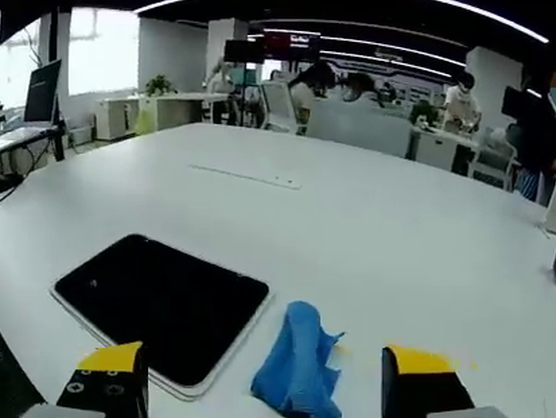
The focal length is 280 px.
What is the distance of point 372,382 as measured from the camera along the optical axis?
207mm

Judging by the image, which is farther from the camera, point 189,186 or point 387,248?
point 189,186

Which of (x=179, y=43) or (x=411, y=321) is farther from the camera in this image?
(x=179, y=43)

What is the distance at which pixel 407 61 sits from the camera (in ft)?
17.381

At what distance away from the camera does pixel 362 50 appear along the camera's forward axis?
550.9 cm

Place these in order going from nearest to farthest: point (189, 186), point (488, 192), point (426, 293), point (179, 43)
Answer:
1. point (426, 293)
2. point (189, 186)
3. point (488, 192)
4. point (179, 43)

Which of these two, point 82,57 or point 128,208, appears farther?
point 82,57

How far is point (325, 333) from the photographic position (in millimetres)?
239

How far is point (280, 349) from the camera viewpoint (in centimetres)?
21.3

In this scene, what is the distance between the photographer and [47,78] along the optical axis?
0.674 meters

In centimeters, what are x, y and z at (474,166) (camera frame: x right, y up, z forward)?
(199.9, 44.6, 235.5)

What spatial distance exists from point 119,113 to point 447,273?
4.978 meters

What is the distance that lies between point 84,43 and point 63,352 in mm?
5570

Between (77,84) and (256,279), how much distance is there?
17.363 ft

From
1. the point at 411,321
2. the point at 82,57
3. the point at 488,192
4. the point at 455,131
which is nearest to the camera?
the point at 411,321

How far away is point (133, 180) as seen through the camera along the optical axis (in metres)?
0.593

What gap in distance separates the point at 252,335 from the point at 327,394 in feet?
0.327

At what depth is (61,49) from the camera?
10.481ft

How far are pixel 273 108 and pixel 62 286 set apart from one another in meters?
2.191

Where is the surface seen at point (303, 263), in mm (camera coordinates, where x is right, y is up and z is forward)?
(34, -71, 368)

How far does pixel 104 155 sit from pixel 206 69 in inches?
247.77

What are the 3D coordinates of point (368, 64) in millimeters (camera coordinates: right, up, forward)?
(2088, 3259, 5601)

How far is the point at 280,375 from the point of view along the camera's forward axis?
0.191 metres
